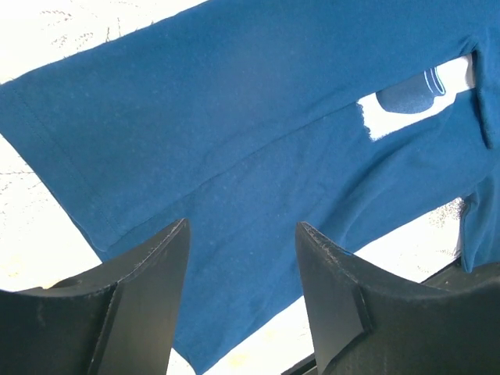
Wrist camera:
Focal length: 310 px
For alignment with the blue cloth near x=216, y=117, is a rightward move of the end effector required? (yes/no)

no

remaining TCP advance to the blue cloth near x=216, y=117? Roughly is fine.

Moving straight along its axis, the tool tip reaches the level of the blue cloth near x=216, y=117 after 0.13 m.

